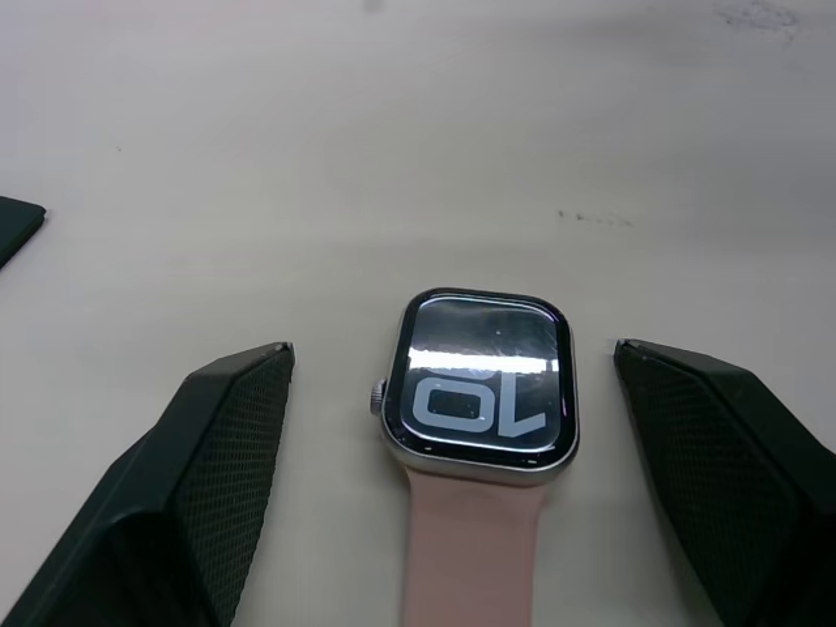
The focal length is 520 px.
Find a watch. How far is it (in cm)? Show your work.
Pixel: (474, 404)
Edge pixels: (396, 457), (571, 457)
Apparent size = 571 - 396 = 175 px
Real size ≈ 2.9 cm
Distance from the camera = focal length · real size / apparent size = 520 · 2.9 / 175 = 8.6 cm
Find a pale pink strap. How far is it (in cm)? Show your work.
Pixel: (474, 529)
Edge pixels: (409, 548), (533, 551)
Apparent size = √((533 - 409)² + (551 - 548)²) = 124 px
Real size ≈ 2.1 cm
Distance from the camera = focal length · real size / apparent size = 520 · 2.1 / 124 = 8.8 cm
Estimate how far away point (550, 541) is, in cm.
8.9
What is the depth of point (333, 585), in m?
0.09
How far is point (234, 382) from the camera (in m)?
0.07
